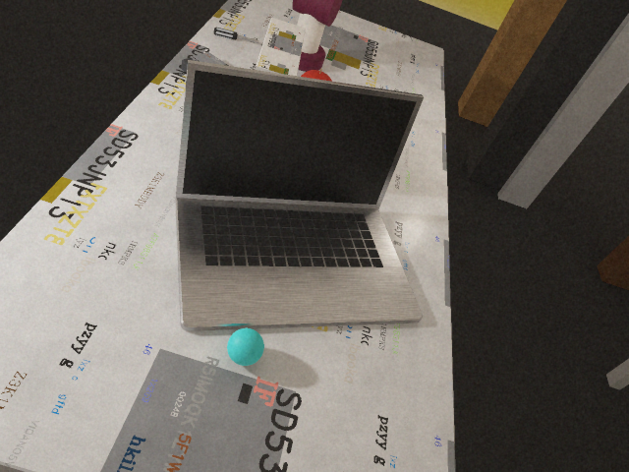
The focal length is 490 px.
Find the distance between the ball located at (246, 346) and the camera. ~21.8 in
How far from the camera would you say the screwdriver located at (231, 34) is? ~43.8 in
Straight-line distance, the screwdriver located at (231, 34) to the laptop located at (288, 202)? ~21.3 in
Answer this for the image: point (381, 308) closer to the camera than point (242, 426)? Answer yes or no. no
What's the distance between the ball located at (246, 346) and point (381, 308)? ~8.5 in
